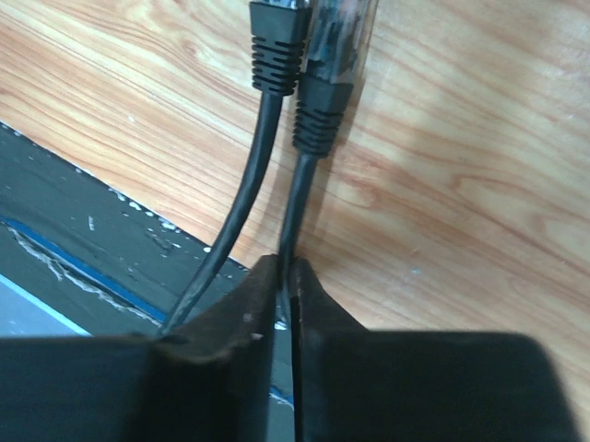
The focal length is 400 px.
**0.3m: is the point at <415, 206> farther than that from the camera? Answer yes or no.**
No

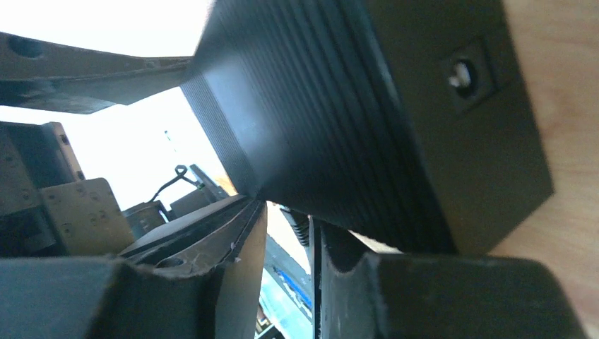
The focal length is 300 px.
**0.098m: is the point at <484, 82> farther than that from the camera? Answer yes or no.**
No

